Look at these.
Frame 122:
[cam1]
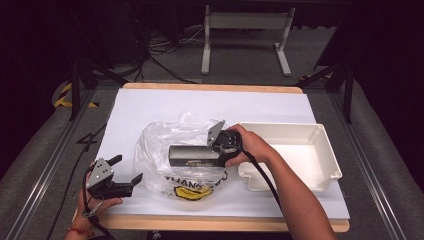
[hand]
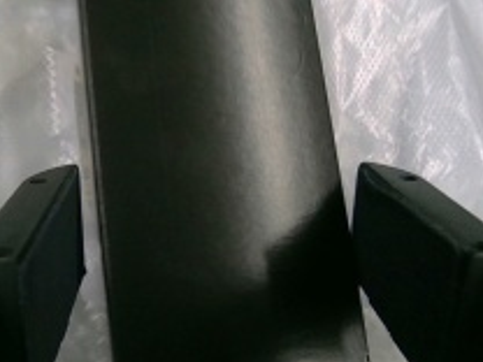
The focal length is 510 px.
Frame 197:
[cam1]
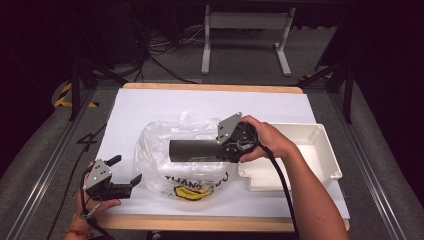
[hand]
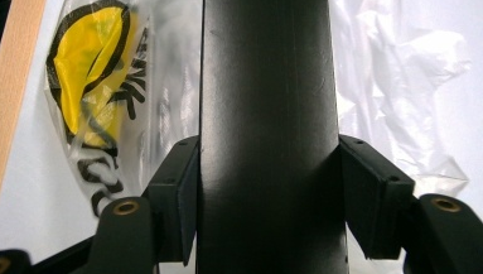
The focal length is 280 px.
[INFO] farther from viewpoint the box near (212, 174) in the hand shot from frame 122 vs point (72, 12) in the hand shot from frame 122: Point (72, 12) in the hand shot from frame 122
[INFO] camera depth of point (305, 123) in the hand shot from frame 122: 8.7 centimeters
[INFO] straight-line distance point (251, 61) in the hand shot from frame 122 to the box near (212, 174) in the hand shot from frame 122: 2.2 centimeters
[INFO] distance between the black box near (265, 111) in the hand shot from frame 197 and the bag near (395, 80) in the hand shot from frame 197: 20.0 centimeters
